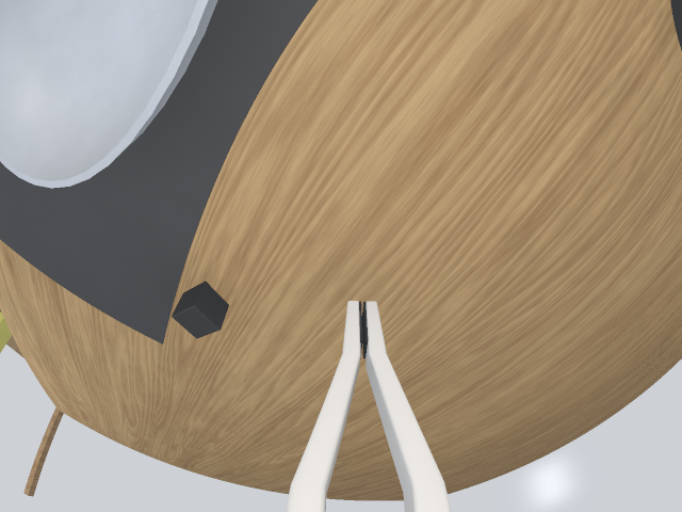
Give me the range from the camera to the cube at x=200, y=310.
143 mm

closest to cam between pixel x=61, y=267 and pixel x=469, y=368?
Pixel x=61, y=267

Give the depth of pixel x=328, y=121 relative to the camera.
109 mm

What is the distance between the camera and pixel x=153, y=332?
187 mm

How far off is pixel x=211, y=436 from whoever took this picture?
322 mm

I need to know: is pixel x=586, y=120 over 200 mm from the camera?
No

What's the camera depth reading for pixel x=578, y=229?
138 mm

